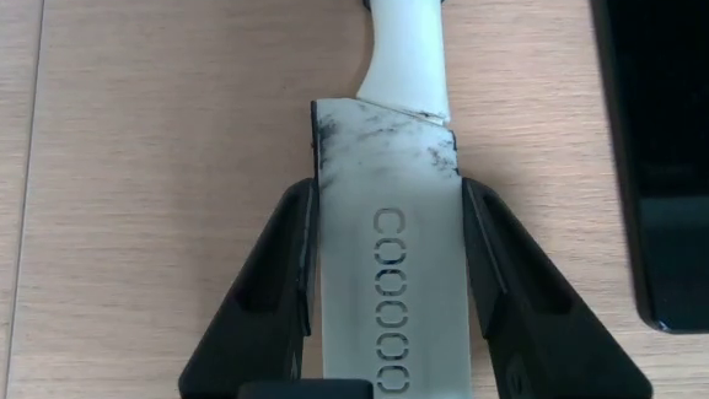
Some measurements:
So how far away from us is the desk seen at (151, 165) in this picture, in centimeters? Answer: 13.2
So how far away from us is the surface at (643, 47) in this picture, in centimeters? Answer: 13.4
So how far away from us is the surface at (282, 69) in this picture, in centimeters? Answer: 13.8
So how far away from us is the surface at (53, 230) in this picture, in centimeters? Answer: 12.9
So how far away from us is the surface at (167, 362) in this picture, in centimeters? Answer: 12.0
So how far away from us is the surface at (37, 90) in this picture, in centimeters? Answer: 13.9
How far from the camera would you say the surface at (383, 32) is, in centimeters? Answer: 13.9
